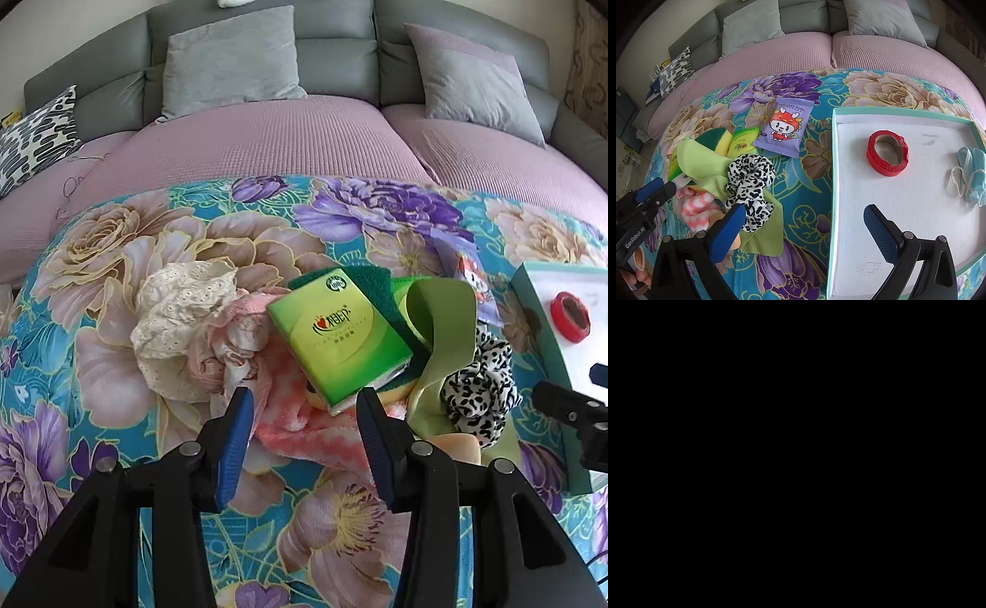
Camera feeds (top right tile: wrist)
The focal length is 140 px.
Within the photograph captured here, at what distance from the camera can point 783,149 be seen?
0.574ft

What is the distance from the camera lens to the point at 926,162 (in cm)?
13.7

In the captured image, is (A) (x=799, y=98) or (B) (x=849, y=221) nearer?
(B) (x=849, y=221)

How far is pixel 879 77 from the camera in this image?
0.227m

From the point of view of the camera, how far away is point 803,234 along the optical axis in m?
0.142

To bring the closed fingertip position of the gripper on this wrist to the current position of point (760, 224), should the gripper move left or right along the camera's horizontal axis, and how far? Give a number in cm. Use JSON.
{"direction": "left", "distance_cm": 4.8}

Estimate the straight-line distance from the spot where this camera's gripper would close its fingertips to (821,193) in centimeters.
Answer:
3.5

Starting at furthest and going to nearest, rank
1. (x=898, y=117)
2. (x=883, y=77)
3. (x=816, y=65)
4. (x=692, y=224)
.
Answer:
1. (x=816, y=65)
2. (x=883, y=77)
3. (x=898, y=117)
4. (x=692, y=224)

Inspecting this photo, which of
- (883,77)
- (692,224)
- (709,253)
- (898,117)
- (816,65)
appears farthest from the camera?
(816,65)

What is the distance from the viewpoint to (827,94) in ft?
0.731

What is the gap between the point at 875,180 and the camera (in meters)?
0.149

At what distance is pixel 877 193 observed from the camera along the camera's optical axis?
0.142m

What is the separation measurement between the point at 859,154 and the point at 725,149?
0.599 feet

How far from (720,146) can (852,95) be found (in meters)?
0.223

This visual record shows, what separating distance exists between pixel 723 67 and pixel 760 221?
26.00 inches

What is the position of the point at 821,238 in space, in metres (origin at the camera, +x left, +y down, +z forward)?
(-0.019, 0.081, 0.137)

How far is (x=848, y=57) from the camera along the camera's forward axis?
0.318 m

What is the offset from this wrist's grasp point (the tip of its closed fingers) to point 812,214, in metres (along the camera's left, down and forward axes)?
(-0.009, 0.020, 0.020)

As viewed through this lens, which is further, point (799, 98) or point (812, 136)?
point (799, 98)

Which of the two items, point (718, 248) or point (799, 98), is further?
point (799, 98)

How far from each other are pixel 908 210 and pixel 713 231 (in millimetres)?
184

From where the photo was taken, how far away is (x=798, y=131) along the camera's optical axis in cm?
18.3

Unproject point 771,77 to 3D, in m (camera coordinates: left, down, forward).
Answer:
(0.077, -0.207, 0.294)

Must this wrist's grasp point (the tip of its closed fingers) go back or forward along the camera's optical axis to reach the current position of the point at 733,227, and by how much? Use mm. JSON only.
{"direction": "back", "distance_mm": 46}

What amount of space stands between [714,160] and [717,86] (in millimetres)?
393

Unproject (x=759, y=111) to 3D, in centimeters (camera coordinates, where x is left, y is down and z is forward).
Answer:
(8.0, -9.3, 23.9)

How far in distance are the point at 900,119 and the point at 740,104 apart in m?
0.298
